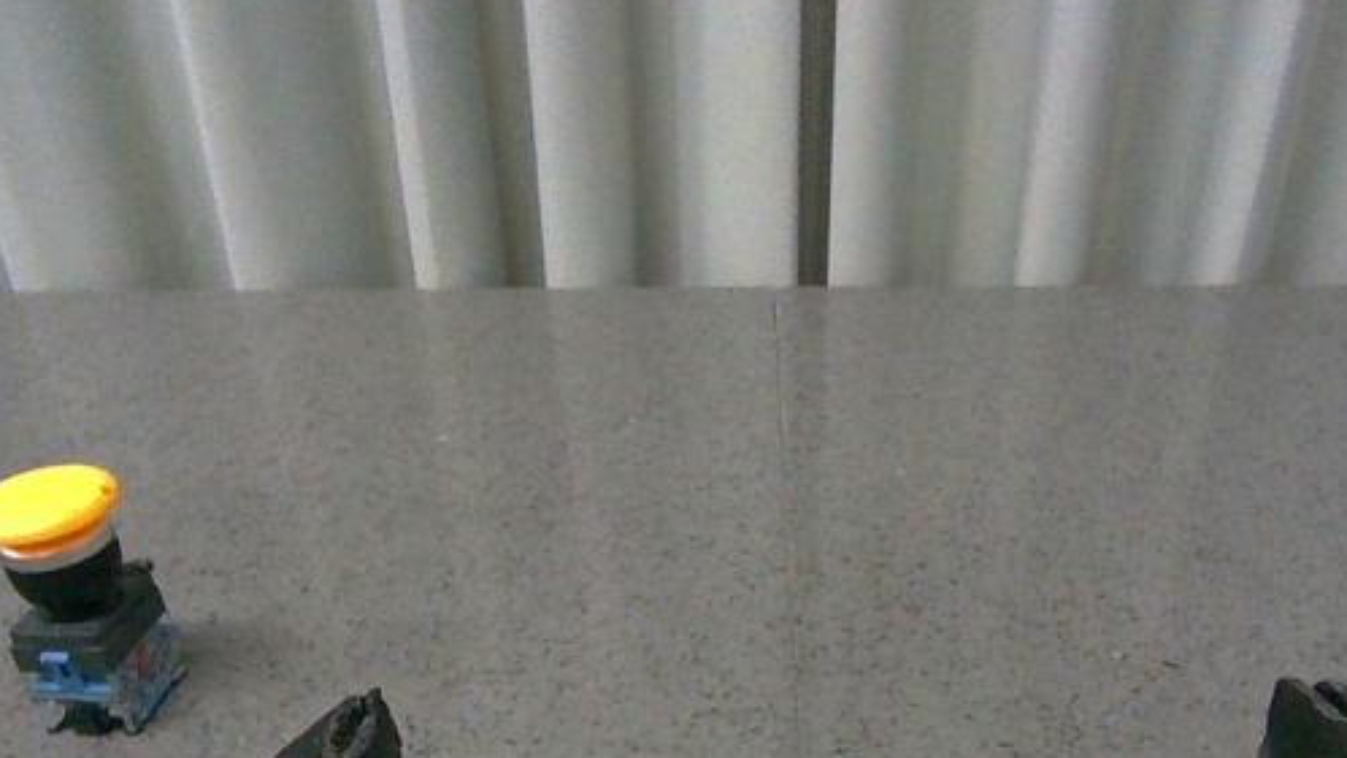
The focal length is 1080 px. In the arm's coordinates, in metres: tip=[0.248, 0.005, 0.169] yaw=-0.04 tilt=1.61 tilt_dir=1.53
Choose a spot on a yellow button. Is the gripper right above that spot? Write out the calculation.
Yellow button: pixel (66, 594)
Where the gripper would land: below the image
Offset right in the image ≈ -0.193 m
Offset up in the image ≈ 0.172 m
Image right, in the arm's axes = (cos(yaw), sin(yaw)) = (cos(-0.04), sin(-0.04)) = (0.999, -0.040)
Image up, in the arm's axes = (-sin(yaw), cos(yaw)) = (0.040, 0.999)
Move = offset right × image right + offset up × image up = -0.193 × (0.999, -0.040) + 0.172 × (0.040, 0.999) = (-0.186, 0.180) m
Goal = tip + move = (0.248, 0.005) + (-0.186, 0.180) = (0.062, 0.185) m
Length of the move = √((-0.186)² + 0.180²) = 0.259 m
Lined up (within 0.02 m)? 0.259 ≥ 0.02, so no
